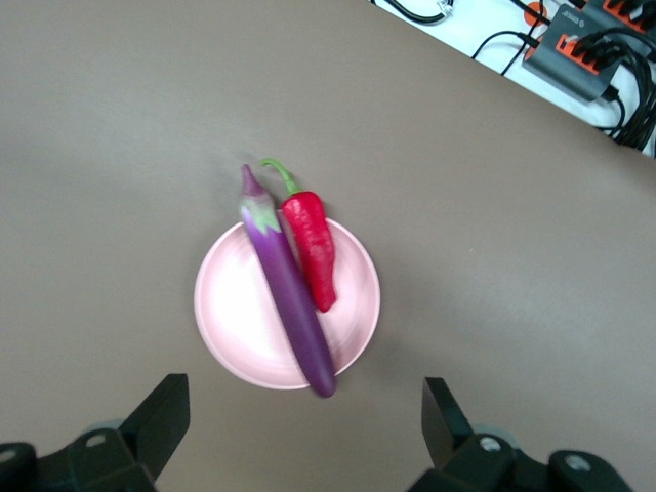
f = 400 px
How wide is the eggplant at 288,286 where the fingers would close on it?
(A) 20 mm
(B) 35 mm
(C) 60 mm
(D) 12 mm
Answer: (B) 35 mm
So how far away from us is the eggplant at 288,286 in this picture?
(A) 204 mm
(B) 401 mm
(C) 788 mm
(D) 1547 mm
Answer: (B) 401 mm
